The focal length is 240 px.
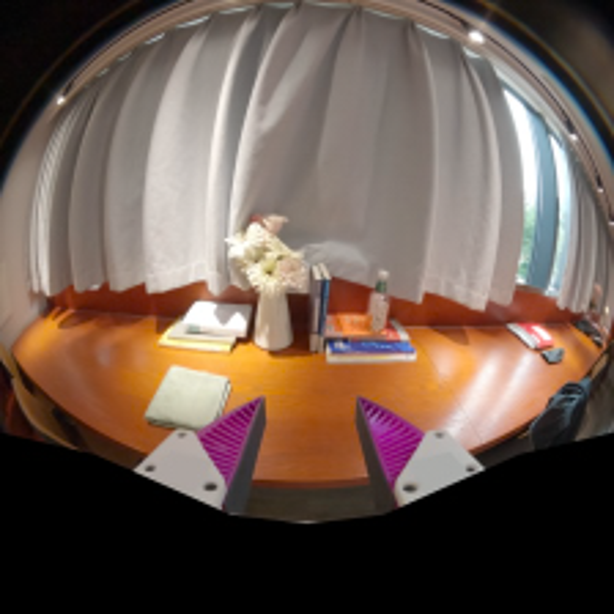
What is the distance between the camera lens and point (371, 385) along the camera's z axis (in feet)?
2.052

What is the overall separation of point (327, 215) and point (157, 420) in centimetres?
78.6

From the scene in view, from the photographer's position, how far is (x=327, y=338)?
30.52 inches

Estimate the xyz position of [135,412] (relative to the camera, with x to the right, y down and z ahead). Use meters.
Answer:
(-0.444, 0.274, 0.449)

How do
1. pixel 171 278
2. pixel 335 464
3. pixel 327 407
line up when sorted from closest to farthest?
pixel 335 464, pixel 327 407, pixel 171 278

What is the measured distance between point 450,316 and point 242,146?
1.026m

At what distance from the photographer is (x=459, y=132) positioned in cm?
56.2

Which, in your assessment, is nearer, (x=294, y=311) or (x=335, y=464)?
(x=335, y=464)

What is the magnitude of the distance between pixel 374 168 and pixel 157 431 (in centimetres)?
99.8

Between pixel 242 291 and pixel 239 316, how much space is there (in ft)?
0.353

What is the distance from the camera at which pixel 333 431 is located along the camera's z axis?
48.6cm

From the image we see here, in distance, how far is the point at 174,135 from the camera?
20.94 inches

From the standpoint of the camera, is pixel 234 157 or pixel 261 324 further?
pixel 261 324

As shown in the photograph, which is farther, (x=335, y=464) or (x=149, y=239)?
(x=149, y=239)

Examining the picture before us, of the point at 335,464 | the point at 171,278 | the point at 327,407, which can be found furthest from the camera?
the point at 171,278

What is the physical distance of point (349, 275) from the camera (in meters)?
0.841

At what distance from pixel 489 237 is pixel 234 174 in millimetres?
863

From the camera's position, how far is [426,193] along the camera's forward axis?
611 millimetres

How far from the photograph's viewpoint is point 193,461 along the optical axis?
72 millimetres

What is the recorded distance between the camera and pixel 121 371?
571 millimetres

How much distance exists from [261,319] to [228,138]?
57.0 centimetres

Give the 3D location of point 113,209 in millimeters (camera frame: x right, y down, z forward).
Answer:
(-703, -350, 590)

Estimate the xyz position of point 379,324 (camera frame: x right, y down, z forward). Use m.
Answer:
(0.239, 0.061, 0.771)
